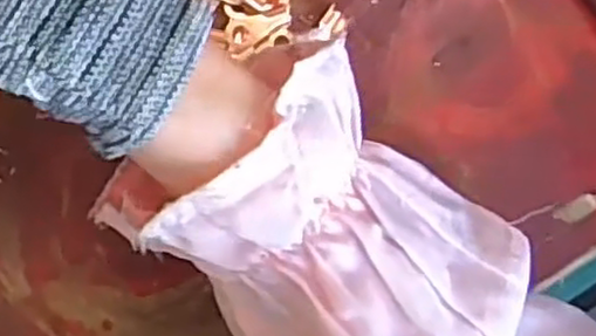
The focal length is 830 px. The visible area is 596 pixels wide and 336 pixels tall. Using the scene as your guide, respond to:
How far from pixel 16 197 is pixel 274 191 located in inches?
5.44

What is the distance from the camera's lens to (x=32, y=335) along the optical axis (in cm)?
30.1

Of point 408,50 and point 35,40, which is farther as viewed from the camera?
point 408,50

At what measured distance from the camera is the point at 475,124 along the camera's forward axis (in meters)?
0.324

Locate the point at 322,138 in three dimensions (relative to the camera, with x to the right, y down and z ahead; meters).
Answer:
(0.006, -0.008, 0.211)

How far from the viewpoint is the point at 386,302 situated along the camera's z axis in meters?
0.218

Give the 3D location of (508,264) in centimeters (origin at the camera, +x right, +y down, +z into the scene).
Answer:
(5.9, 2.6, 24.4)

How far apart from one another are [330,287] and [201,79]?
0.212 ft

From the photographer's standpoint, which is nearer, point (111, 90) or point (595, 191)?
point (111, 90)

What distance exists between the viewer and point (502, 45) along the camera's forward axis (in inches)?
12.87

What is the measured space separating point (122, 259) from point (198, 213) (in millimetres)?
111

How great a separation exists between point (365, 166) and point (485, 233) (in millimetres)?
45

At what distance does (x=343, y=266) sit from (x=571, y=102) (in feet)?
0.518

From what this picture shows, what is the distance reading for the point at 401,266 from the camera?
8.61 inches

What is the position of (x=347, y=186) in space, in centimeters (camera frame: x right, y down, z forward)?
(1.3, 0.4, 21.8)

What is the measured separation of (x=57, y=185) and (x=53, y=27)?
14.1 cm

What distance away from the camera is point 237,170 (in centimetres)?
19.4

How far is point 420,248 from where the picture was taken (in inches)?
8.90

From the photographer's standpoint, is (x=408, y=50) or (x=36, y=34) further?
(x=408, y=50)

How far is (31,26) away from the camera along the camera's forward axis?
170 millimetres

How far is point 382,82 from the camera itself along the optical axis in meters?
0.320
